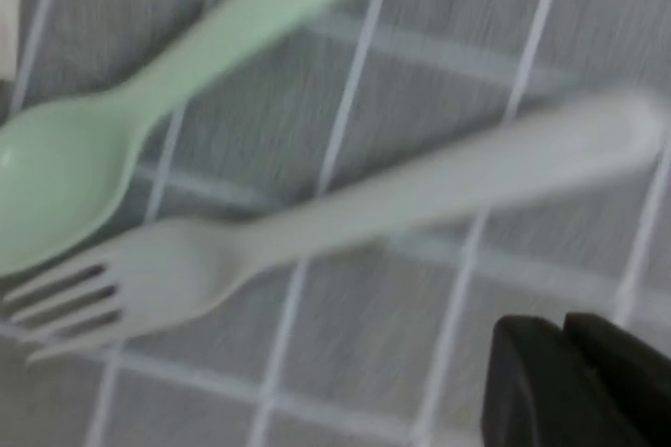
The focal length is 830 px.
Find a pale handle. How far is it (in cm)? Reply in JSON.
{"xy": [575, 146], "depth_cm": 20.6}
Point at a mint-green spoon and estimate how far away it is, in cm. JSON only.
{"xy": [47, 180], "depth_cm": 21.2}
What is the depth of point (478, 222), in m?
0.21
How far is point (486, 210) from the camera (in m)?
0.21
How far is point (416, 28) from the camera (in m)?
0.21
